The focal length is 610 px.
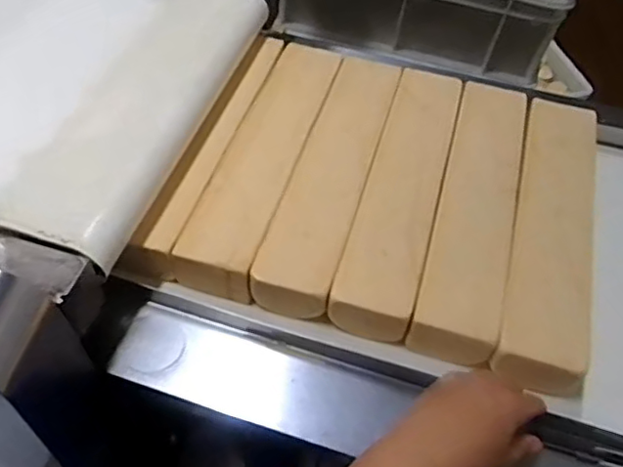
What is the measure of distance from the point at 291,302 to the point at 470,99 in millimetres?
344

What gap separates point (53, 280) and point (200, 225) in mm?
153

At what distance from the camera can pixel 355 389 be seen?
54.3 cm

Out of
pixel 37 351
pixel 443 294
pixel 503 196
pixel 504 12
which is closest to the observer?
pixel 37 351

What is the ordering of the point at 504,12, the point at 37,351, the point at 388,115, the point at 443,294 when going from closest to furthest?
the point at 37,351
the point at 443,294
the point at 388,115
the point at 504,12

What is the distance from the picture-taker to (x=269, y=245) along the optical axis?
577 millimetres

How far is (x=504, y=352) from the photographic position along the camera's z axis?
0.536m

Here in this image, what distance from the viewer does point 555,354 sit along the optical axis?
1.764 ft

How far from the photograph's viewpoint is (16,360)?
0.411 metres

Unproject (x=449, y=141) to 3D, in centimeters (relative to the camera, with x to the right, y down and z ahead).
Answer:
(15.5, -10.4, 68.4)

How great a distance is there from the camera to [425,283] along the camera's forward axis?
1.866 ft

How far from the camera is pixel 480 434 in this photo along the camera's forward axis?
1.323 ft

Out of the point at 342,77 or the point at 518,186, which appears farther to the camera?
the point at 342,77

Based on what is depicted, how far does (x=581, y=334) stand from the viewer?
0.554m

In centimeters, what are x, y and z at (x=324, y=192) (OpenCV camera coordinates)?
(1.3, -4.2, 62.6)

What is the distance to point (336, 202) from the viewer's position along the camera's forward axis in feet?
2.026

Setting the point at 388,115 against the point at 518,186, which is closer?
the point at 518,186

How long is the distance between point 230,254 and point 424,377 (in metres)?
0.208

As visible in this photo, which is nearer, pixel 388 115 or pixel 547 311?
pixel 547 311

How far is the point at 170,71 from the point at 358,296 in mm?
327

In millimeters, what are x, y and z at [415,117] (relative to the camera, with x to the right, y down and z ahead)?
(120, -134, 702)

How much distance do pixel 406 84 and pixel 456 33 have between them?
286 millimetres
